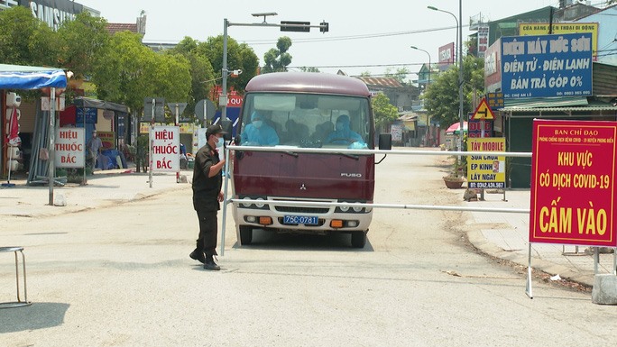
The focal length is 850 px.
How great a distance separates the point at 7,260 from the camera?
1113cm

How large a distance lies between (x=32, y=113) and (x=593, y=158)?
2789 cm

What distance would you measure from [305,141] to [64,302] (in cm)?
579

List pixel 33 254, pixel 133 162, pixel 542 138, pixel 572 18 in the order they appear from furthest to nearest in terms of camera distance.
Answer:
pixel 572 18
pixel 133 162
pixel 33 254
pixel 542 138

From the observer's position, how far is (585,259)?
39.2ft

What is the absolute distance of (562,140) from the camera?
9438mm

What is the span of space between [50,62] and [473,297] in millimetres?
21610

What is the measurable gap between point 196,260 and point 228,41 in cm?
6879

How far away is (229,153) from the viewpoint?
39.7 feet

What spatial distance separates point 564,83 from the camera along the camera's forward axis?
101 feet

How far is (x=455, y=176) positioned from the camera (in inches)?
1319

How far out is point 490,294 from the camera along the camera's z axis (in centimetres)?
914

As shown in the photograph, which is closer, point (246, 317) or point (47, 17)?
point (246, 317)

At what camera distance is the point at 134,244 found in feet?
42.6

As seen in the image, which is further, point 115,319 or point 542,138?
point 542,138

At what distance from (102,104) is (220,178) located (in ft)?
81.2

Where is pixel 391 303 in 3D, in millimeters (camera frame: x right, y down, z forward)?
(809, 1274, 8367)

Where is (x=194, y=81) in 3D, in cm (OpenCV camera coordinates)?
(-800, -645, 5984)

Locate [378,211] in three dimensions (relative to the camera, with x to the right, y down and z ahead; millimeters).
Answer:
(1724, 935, 21047)

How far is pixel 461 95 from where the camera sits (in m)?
43.3

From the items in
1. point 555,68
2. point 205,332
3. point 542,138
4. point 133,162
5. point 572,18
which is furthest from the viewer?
point 572,18

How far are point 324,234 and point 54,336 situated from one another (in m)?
8.12

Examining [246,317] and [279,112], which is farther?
[279,112]
